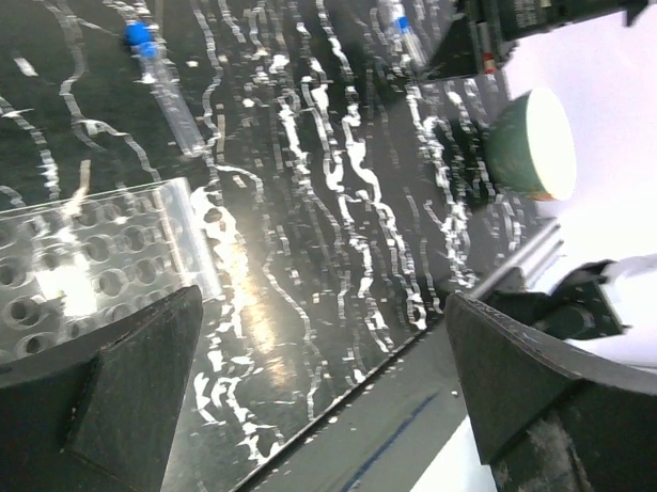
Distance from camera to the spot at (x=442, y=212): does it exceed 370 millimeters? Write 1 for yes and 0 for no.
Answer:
1
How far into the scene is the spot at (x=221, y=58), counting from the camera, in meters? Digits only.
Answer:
0.312
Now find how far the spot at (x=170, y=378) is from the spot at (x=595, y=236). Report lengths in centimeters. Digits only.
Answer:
79.1
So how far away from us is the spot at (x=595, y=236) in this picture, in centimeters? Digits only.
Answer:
71.9
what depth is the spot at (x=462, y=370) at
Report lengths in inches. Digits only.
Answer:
5.2
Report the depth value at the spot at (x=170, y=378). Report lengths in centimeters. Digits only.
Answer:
11.9
